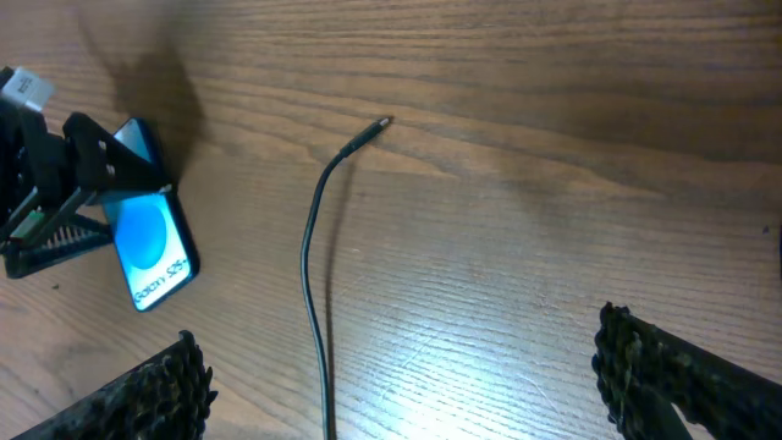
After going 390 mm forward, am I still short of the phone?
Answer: no
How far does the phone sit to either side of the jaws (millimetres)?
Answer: 186 to the left
